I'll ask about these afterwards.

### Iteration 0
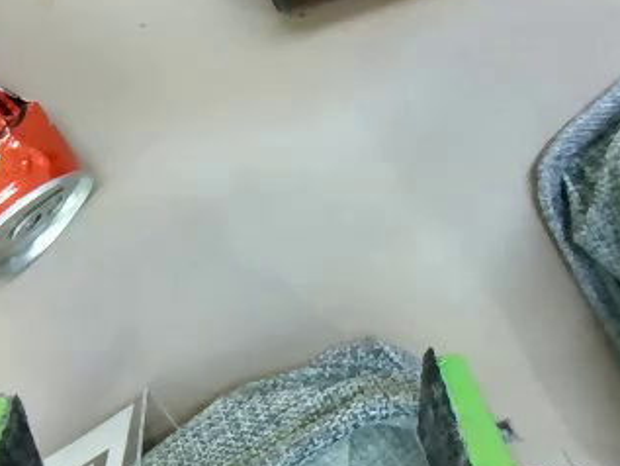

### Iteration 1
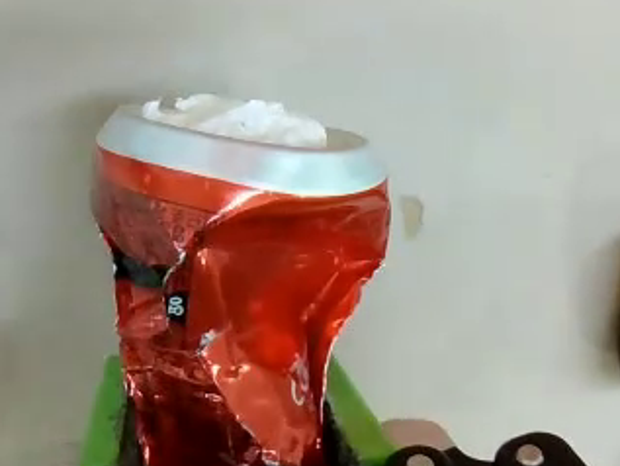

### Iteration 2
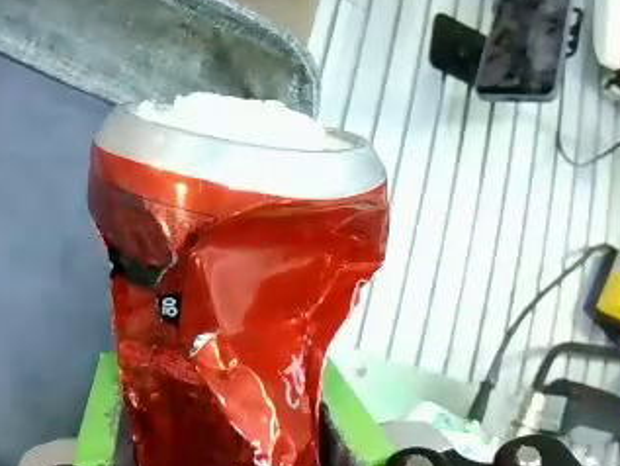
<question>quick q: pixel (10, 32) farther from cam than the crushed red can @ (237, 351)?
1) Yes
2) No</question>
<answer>1</answer>
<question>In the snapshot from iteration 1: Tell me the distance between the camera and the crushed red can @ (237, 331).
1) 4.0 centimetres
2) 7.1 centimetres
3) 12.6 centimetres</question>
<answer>3</answer>
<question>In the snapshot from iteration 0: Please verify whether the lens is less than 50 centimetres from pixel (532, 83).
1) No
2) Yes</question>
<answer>2</answer>
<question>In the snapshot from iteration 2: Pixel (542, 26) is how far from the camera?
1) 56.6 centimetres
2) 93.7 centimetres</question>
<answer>1</answer>
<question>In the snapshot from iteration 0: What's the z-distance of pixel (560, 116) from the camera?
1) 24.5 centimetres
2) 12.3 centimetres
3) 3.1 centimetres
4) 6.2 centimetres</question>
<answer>1</answer>
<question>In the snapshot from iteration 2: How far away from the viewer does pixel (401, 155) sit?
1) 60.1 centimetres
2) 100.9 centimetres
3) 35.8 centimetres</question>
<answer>1</answer>
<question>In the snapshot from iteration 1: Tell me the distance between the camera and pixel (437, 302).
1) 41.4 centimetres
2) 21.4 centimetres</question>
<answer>2</answer>
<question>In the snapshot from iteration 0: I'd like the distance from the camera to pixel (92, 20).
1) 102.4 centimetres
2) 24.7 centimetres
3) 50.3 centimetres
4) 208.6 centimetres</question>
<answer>2</answer>
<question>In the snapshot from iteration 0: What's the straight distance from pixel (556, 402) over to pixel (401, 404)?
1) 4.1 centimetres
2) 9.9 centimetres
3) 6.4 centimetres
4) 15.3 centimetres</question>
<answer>2</answer>
